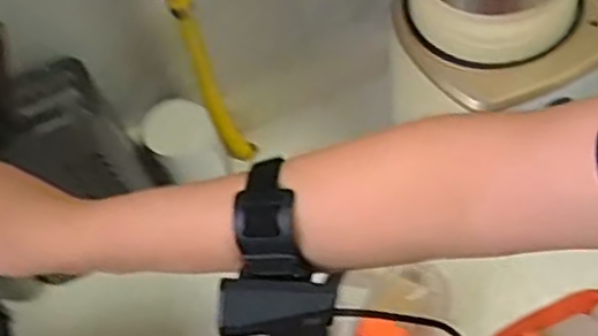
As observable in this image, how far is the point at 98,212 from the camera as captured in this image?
0.474 meters

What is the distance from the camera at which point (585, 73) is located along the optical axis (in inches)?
25.40

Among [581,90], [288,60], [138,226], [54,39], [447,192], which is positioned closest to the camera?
[447,192]

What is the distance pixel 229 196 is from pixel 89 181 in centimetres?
29.8

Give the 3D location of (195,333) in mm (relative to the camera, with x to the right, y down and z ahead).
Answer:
(-100, 163, 755)

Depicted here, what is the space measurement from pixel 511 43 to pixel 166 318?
1.374 feet

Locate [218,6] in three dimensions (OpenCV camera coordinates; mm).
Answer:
(-82, -169, 819)

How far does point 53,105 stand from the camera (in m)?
0.688

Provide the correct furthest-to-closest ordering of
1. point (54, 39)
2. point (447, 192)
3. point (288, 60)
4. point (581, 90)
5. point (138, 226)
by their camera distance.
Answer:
point (288, 60) → point (54, 39) → point (581, 90) → point (138, 226) → point (447, 192)

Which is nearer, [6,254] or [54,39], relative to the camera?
[6,254]

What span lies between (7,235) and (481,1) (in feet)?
1.271

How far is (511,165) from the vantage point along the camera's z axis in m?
0.397

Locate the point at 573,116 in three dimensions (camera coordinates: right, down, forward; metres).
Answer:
(0.142, -0.027, 0.378)

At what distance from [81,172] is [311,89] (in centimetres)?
29.7

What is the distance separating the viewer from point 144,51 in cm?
76.6

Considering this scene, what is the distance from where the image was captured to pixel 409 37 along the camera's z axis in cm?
68.5

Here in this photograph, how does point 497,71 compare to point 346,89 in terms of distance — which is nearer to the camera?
point 497,71

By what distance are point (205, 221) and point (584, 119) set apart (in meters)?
0.229

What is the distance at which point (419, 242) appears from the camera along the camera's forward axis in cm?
44.9

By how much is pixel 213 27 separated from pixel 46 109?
0.220 metres

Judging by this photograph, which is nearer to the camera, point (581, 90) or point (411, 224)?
point (411, 224)

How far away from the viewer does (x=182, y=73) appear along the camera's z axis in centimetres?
78.0

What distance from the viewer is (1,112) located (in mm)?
657
